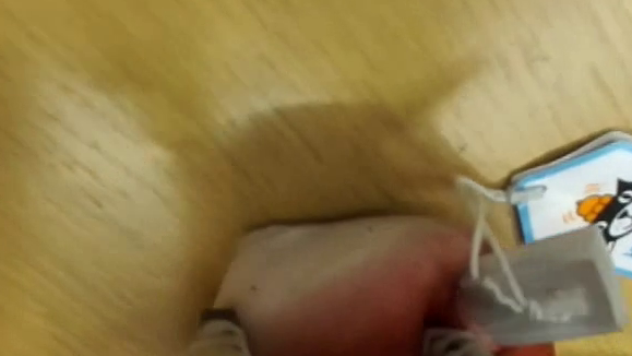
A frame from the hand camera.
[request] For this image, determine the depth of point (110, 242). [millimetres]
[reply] 172 millimetres.
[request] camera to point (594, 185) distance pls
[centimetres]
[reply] 18.3 centimetres.
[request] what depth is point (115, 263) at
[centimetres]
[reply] 17.6 centimetres.
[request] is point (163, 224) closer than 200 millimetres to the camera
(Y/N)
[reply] Y.
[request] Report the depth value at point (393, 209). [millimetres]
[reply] 180 millimetres.
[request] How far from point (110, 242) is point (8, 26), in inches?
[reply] 2.1 inches.
